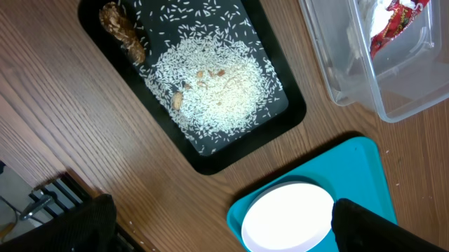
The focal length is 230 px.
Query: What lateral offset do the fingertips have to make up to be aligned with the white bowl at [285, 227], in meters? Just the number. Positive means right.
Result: 0.121
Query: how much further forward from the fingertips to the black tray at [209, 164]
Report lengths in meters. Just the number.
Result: 0.229
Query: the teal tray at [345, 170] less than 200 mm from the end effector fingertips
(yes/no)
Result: No
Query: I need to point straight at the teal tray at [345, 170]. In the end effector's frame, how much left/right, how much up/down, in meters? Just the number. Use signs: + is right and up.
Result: [0.228, -0.193]
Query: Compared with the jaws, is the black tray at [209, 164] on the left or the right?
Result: left
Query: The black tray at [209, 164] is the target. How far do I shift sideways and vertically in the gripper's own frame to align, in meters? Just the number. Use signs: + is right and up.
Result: [-0.026, -0.142]
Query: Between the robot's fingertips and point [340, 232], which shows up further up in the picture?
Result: The robot's fingertips
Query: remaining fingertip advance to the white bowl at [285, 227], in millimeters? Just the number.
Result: 251
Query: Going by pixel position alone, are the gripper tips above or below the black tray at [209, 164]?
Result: Below
